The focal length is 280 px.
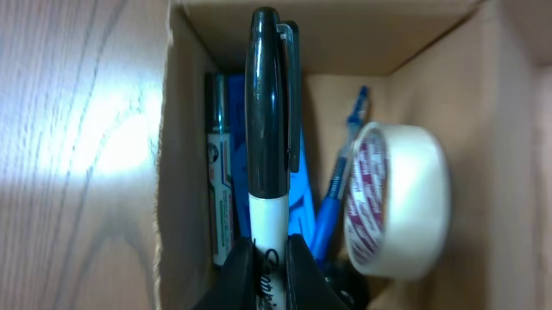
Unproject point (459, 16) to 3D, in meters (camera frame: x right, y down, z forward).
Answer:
(0.086, -0.063, 0.128)

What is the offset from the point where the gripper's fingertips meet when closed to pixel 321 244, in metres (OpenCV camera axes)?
(0.033, 0.027, 0.096)

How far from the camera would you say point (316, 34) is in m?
0.15

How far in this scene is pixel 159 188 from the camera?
0.400 ft

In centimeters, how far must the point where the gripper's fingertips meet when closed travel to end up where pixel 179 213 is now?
6.7

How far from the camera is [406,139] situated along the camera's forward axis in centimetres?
13.6

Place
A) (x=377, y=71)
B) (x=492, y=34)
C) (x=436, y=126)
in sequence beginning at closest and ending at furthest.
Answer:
(x=492, y=34) → (x=436, y=126) → (x=377, y=71)

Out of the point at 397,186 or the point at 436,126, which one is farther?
the point at 436,126

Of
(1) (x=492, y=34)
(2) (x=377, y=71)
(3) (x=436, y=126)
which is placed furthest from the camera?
(2) (x=377, y=71)

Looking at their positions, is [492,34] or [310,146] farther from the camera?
[310,146]

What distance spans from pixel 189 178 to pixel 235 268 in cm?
9.2

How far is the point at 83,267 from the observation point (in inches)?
8.69

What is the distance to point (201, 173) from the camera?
173mm

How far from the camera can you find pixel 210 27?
0.478ft

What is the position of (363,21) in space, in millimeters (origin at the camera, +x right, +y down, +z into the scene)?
(45, -66, 139)

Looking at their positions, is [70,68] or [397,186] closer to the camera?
[397,186]

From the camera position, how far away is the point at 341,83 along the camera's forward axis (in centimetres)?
21.5

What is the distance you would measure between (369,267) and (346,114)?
0.11 metres

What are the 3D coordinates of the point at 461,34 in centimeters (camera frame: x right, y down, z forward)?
(9.1, -5.8, 13.4)

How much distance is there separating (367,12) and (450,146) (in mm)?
77

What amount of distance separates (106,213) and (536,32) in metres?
0.36

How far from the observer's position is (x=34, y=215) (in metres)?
0.22

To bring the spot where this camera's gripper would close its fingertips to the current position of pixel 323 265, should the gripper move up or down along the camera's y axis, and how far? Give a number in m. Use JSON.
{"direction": "down", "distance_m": 0.044}

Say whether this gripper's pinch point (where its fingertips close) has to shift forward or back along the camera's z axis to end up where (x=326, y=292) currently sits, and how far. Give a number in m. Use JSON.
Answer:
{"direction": "back", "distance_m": 0.034}

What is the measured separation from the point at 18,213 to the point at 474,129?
31.7 cm

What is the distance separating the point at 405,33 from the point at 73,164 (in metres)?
0.25

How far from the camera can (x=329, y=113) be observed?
0.21m
